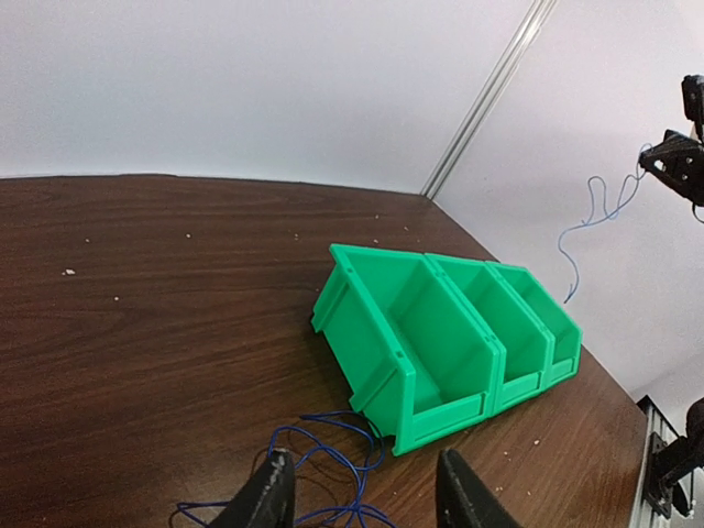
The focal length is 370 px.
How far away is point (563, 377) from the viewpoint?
438 mm

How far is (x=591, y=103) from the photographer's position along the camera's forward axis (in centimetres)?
62.0

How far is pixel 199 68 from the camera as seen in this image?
393 millimetres

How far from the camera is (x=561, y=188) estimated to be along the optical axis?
69.6 centimetres

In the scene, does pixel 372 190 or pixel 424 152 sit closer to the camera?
pixel 372 190

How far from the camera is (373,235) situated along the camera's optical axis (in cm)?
57.0

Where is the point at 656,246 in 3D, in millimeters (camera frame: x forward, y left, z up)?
(563, -575, 54)

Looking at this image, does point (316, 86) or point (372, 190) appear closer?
point (316, 86)

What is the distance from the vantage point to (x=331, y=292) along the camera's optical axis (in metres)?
0.332

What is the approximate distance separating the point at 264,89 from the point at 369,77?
0.627ft

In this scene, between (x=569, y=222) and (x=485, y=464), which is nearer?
(x=485, y=464)

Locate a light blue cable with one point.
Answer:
(583, 226)

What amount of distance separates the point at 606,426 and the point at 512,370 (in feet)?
0.733

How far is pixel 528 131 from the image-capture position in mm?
733

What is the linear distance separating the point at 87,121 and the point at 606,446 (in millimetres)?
818

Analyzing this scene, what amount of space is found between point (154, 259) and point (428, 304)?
0.282 meters

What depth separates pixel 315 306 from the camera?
36.2 cm

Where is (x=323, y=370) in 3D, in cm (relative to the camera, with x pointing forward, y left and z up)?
(32.0, 3.3, -8.5)
